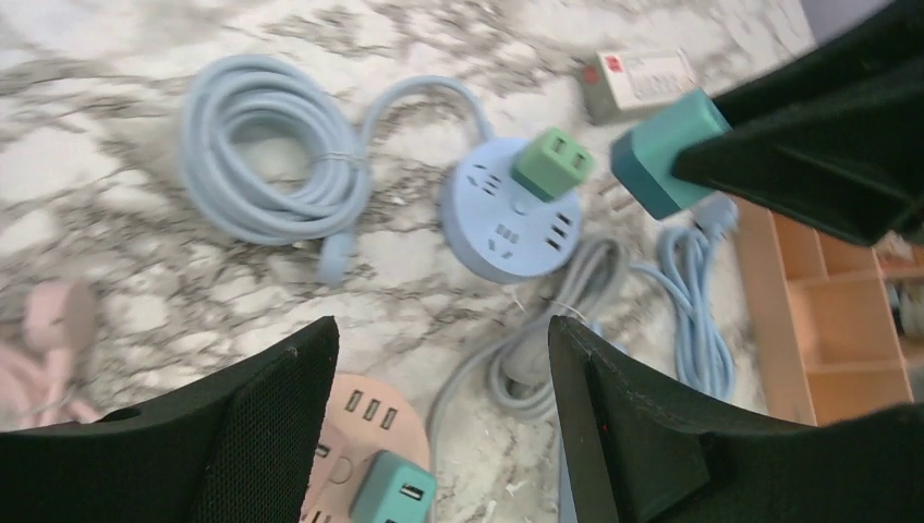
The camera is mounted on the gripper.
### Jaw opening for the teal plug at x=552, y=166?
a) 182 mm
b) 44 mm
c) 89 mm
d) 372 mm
b)

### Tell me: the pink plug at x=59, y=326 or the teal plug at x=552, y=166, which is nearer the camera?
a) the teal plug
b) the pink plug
b)

